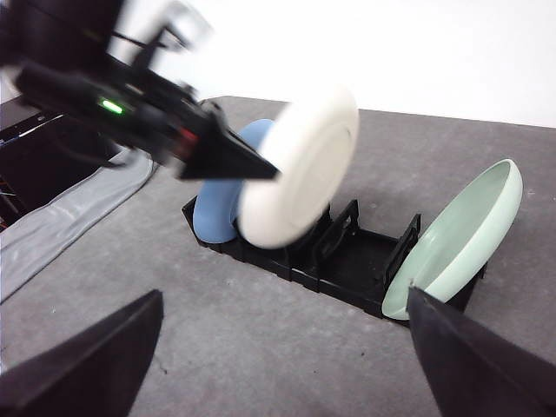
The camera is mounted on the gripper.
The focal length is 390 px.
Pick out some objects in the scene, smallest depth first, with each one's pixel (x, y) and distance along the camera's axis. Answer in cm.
1. gray cloth: [236, 339], 48.6 cm
2. blue plate: [215, 213], 51.1 cm
3. black dish rack: [355, 266], 53.0 cm
4. gray cloth: [37, 238], 76.4 cm

